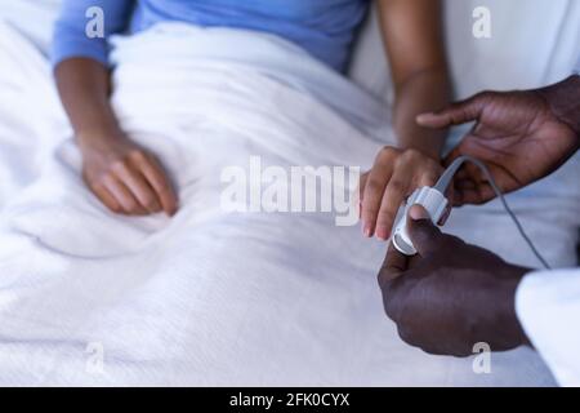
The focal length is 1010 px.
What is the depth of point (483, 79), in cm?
114.9
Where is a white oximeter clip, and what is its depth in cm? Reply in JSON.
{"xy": [431, 207], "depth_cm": 80.2}
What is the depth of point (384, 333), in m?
0.893
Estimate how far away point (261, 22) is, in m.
1.121
